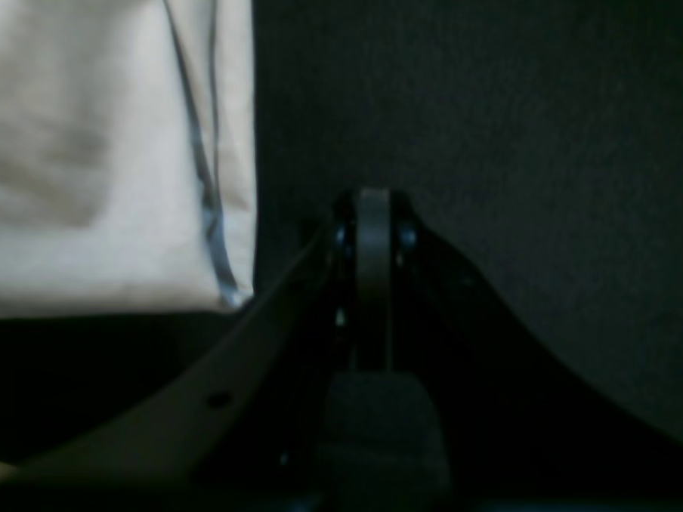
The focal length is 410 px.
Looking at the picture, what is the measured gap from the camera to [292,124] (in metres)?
0.149

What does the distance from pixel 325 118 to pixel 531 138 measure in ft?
0.240

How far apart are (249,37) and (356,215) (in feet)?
0.273

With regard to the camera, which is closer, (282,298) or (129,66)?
(282,298)

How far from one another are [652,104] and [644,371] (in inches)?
4.12

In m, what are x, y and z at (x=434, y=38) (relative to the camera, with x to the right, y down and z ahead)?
(0.031, -0.073, 0.136)

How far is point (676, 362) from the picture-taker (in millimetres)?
156

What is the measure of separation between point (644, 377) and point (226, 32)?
0.674ft

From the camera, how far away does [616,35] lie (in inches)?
5.06

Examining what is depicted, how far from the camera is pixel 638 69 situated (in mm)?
130

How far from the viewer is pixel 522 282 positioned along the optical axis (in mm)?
154

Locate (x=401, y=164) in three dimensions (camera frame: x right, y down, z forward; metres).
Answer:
(0.022, -0.033, 0.148)

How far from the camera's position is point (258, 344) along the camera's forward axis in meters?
0.068

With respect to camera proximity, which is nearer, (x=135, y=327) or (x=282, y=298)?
(x=282, y=298)

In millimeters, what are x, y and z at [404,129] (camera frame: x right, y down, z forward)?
(23, -45, 145)

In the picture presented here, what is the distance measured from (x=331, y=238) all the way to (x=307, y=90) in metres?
0.074

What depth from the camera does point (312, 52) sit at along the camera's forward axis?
0.466 feet

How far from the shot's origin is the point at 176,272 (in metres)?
0.151

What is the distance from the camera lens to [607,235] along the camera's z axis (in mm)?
146
